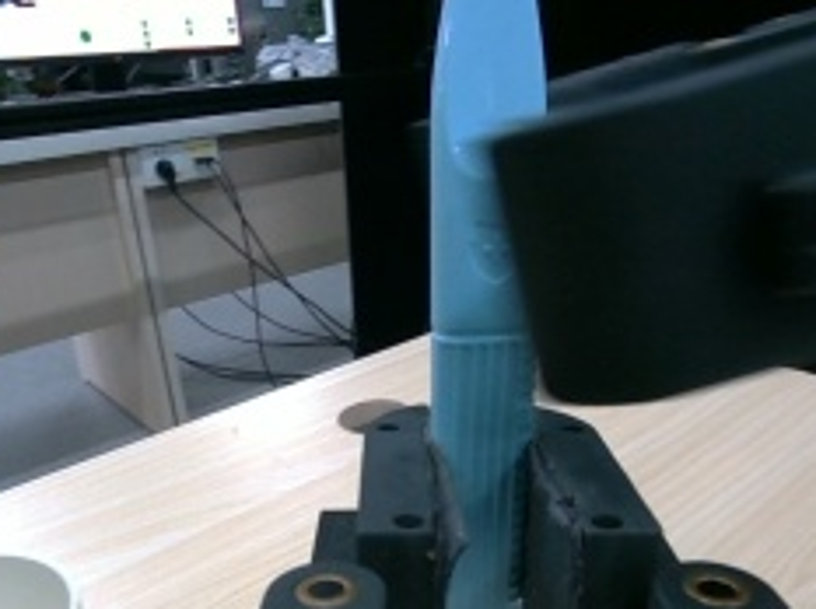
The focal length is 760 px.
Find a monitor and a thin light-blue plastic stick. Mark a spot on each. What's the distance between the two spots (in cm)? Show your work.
Monitor: at (19, 29), depth ≈ 156.7 cm
Thin light-blue plastic stick: at (488, 57), depth ≈ 6.9 cm
Offset in the image plane ≈ 112.5 cm
Depth offset = 156.7 - 6.9 = 149.8 cm
Straight-line distance = √(offset in the image plane² + depth offset²) = √(112.5² + 149.8²) = 187.3 cm
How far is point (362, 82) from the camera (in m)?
1.279
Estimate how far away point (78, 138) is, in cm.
136.9
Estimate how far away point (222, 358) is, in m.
2.017
